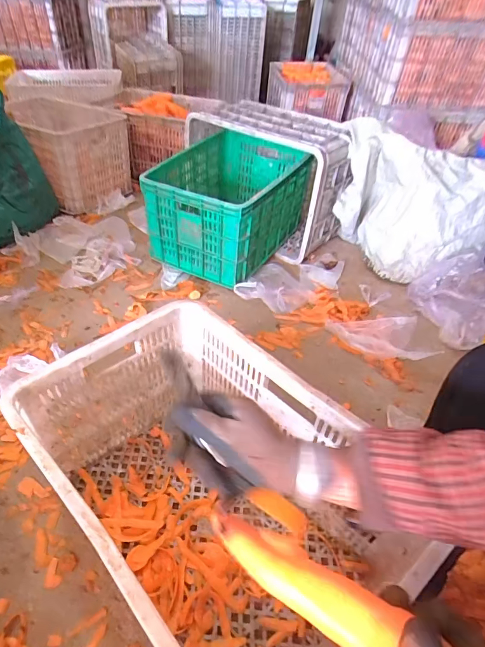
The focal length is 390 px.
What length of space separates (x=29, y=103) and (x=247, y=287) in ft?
4.782

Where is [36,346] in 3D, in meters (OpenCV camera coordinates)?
(-0.532, 0.063, 0.961)

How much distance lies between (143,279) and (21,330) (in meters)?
0.392

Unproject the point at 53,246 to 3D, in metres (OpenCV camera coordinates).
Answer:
(-0.639, -0.250, 1.310)

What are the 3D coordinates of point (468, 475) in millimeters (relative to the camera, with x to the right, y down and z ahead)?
(174, 120, 307)

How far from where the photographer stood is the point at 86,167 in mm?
1519

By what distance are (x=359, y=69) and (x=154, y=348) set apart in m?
2.135

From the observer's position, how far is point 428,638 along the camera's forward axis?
0.218 meters

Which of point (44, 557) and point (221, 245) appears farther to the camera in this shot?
point (221, 245)

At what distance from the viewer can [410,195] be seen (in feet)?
4.011

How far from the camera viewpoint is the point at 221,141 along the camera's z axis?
1.393m

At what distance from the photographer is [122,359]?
64.6 cm

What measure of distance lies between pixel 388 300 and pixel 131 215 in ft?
3.099

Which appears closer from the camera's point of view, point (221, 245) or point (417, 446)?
point (417, 446)

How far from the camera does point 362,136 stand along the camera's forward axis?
4.237 feet

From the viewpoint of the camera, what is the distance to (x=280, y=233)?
4.579 feet

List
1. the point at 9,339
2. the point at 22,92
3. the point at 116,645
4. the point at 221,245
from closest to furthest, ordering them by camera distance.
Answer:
the point at 116,645
the point at 9,339
the point at 221,245
the point at 22,92

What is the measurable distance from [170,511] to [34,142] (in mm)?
1375

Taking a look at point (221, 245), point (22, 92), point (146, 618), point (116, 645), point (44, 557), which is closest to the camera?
point (146, 618)

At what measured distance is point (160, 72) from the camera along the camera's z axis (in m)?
2.310

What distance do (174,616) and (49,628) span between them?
7.52 inches

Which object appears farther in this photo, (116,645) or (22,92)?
(22,92)

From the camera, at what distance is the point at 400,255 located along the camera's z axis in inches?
49.81
